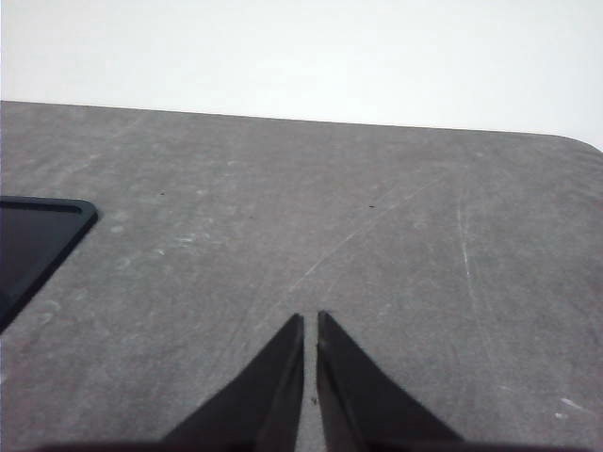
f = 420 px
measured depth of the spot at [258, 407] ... 8 centimetres
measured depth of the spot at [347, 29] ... 64 centimetres
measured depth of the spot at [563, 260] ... 40 centimetres
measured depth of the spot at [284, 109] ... 70 centimetres
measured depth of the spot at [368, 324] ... 31 centimetres
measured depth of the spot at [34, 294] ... 31 centimetres
